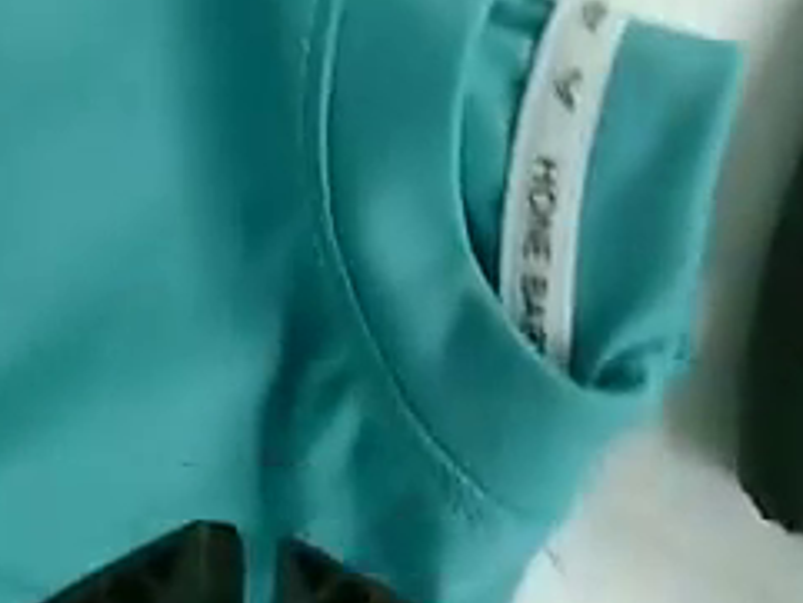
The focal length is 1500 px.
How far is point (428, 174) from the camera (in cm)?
22.4
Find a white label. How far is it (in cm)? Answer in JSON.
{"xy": [561, 111], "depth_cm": 23.3}
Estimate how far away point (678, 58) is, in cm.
23.7
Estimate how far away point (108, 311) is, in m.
0.220
